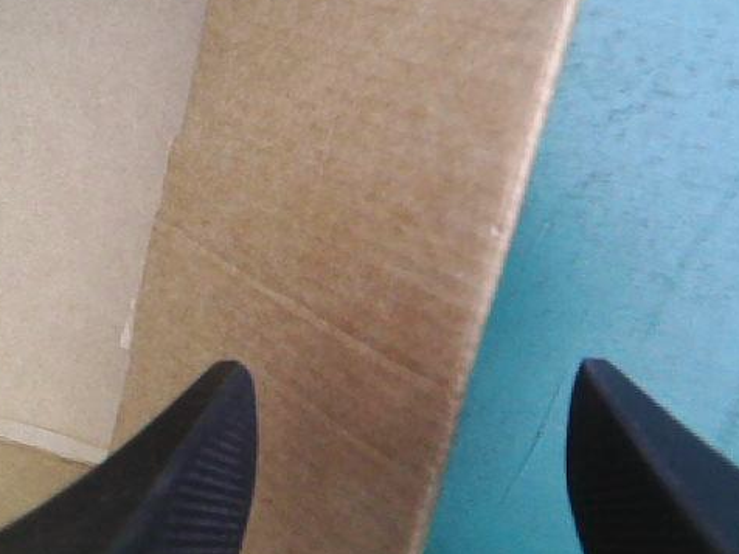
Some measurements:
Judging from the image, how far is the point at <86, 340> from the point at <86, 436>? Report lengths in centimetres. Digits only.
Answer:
3.1
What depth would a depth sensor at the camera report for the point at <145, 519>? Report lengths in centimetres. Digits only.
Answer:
7.9
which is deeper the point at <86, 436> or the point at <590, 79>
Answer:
point at <86, 436>
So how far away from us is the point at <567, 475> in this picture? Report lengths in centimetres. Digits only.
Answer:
12.1
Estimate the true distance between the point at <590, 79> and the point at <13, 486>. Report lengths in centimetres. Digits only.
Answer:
22.5
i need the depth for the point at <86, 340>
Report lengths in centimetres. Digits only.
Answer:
25.6
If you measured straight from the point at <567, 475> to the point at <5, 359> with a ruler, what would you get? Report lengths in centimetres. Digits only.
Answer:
20.4
